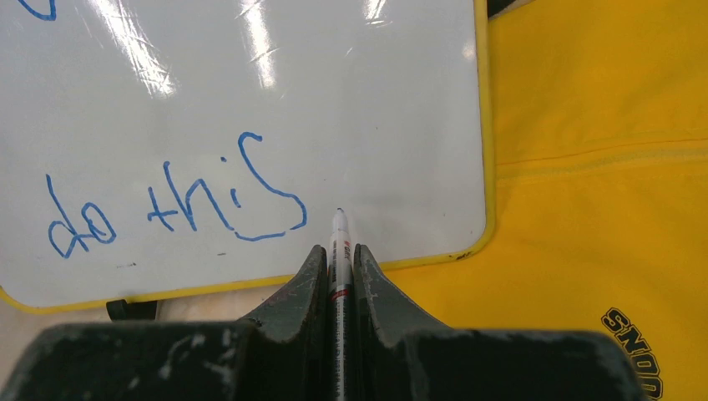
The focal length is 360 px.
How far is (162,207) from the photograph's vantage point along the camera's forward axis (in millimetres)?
223

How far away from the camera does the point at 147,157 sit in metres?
0.211

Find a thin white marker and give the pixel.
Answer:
[339,234]

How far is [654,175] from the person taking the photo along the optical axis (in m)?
0.202

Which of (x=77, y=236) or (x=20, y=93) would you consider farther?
(x=77, y=236)

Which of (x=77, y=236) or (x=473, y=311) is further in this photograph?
(x=77, y=236)

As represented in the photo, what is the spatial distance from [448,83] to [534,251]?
0.367 ft

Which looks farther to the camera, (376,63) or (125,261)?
(125,261)

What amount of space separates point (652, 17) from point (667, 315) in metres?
0.193

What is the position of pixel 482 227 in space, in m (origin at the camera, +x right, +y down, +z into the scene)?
(0.078, 0.015, 0.220)

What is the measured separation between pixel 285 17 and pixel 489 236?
0.551 ft

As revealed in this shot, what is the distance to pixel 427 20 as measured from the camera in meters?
0.174

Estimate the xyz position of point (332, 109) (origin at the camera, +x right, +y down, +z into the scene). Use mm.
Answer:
(-12, -50, 194)

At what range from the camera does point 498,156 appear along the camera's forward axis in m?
0.242

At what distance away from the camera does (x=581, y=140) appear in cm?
22.6

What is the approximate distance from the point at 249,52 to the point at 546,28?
231 mm

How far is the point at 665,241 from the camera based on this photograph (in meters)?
0.190

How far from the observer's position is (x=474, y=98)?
0.619 feet
